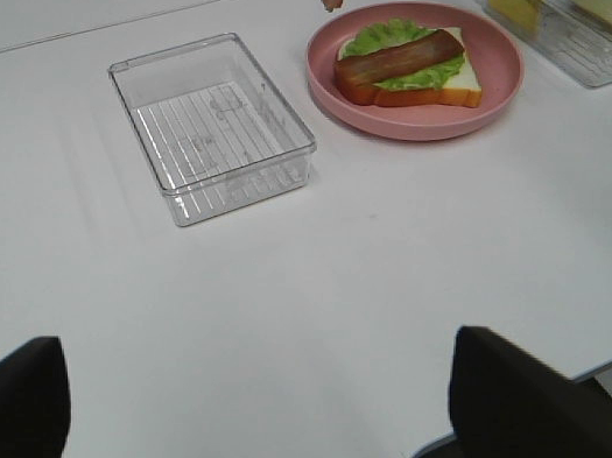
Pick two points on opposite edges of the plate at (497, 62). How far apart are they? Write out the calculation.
Physical span ≈ 20.3 cm
Edge pixels: (308, 71), (522, 71)
Span in pixels = 522 - 308 = 214 px
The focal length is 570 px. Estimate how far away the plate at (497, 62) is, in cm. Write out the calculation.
Distance = focal length × physical span / span in pixels = 570 × 20.3 / 214 = 54.1 cm
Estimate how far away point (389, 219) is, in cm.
47.3
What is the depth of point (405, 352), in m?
0.393
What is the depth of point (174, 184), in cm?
51.0
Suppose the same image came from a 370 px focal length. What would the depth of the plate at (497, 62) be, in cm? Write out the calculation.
Distance = focal length × physical span / span in pixels = 370 × 20.3 / 214 = 35.1 cm
